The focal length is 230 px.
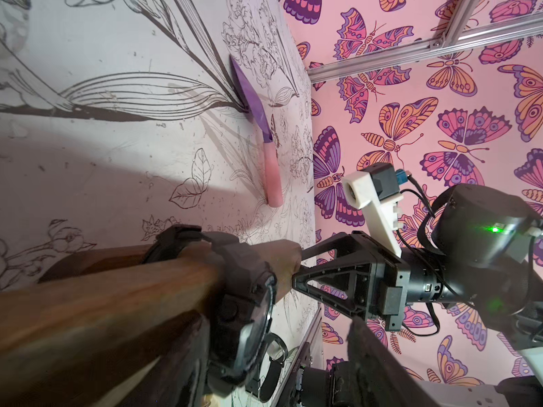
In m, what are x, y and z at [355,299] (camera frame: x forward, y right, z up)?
(0.227, 0.084, -0.090)

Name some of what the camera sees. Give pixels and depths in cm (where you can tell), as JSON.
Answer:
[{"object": "watch", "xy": [243, 300]}, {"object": "purple trowel", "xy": [258, 116], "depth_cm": 30.3}]

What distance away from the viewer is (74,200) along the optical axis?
133mm

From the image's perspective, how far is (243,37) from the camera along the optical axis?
1.079ft

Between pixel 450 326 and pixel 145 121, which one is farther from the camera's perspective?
pixel 450 326

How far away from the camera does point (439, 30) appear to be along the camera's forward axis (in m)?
0.620

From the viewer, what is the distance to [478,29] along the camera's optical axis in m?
0.598

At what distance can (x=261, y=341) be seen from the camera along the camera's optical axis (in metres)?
0.107

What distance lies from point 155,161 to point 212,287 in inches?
4.87

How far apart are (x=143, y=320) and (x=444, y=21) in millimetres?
875

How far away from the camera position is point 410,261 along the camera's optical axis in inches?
9.48

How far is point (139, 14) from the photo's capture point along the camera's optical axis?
174mm

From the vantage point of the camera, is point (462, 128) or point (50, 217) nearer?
point (50, 217)

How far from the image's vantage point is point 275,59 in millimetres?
455

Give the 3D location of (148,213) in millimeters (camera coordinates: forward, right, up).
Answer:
(177, -92, -7)

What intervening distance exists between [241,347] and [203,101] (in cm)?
21.9

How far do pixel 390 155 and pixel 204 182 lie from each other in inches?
25.76
